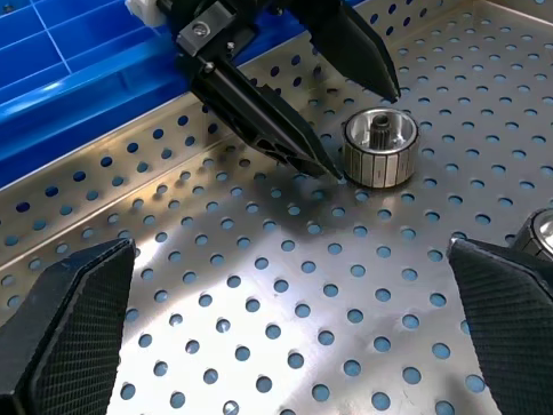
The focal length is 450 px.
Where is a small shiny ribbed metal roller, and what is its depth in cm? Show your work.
Location: (379, 135)
Edge pixels: (379, 188), (382, 108)
Size in pixels = sqrt((382 - 379)^2 + (188 - 108)^2) = 80 px
Actual size: about 3.8 cm
Distance from the camera = focal length * actual size / size in pixels = 450 * 3.8 / 80 = 21.4 cm
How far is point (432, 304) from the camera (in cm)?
17.7
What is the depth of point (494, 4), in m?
0.30
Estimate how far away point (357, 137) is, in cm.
21.4
